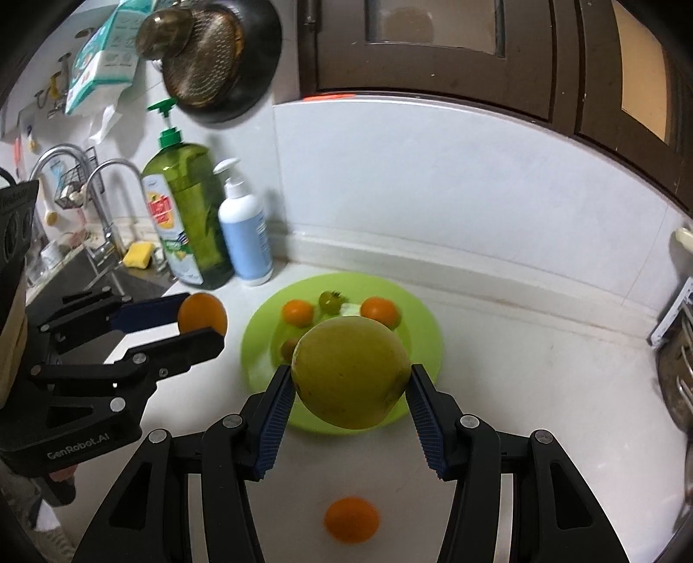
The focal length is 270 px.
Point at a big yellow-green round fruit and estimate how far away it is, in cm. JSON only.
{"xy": [351, 369], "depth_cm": 9.4}
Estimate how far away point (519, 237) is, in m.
0.30
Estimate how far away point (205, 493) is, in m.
0.04
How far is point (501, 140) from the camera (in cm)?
23.0
